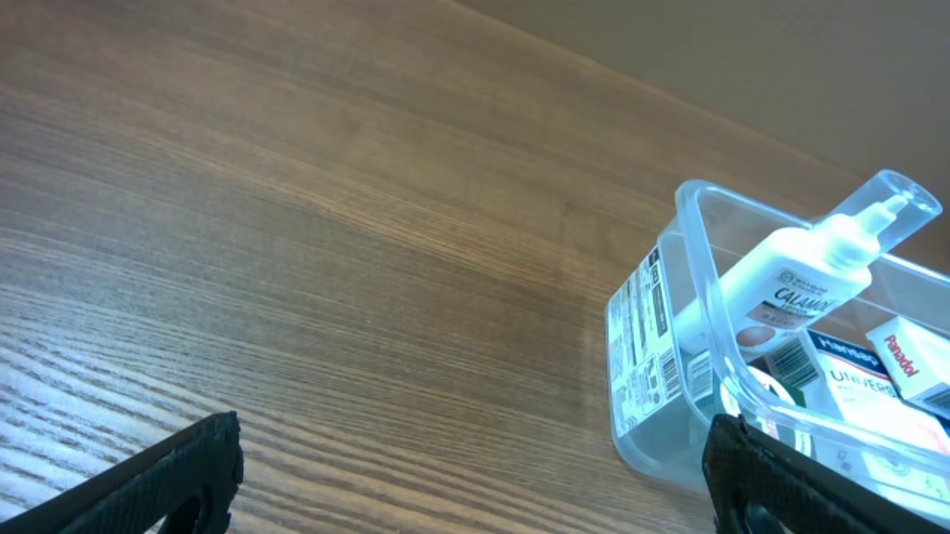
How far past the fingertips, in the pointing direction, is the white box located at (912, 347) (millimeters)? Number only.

159

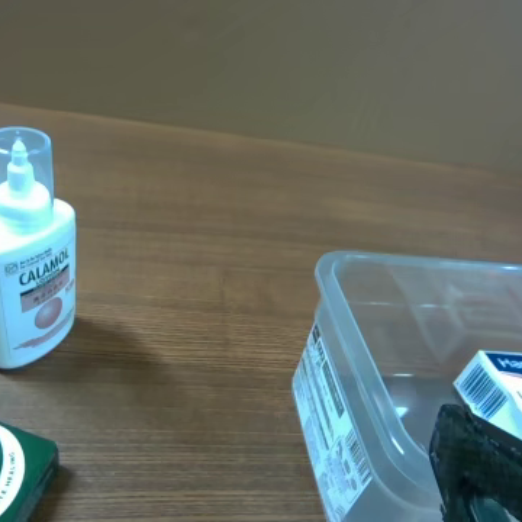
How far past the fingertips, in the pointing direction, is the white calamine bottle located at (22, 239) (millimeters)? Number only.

140

